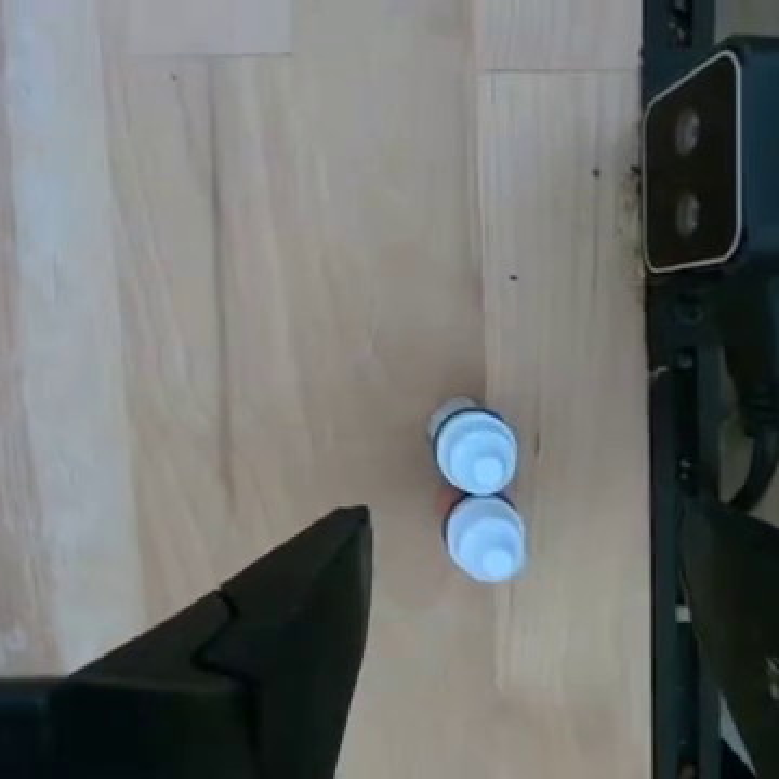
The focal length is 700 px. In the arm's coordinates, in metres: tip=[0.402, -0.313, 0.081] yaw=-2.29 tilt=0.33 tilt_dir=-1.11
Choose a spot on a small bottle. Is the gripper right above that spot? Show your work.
Small bottle: at (472, 433)
Where the gripper would land: (484, 484)
Offset right in the picture ≈ -0.002 m
Offset up in the picture ≈ 0.009 m
Picture right, in the arm's axes = (cos(yaw), sin(yaw)) = (cos(-2.29), sin(-2.29)) = (-0.659, -0.752)
Picture up, in the arm's axes = (-sin(yaw), cos(yaw)) = (0.752, -0.659)
Move = offset right · picture right + offset up · picture up = -0.002 · (-0.659, -0.752) + 0.009 · (0.752, -0.659) = (0.008, -0.004) m
Target = tip + move = (0.402, -0.313) + (0.008, -0.004) = (0.410, -0.317) m
Length of the move = √(0.008² + (-0.004)²) = 0.009 m
Lined up (within 0.02 m)? 0.009 < 0.02, so yes
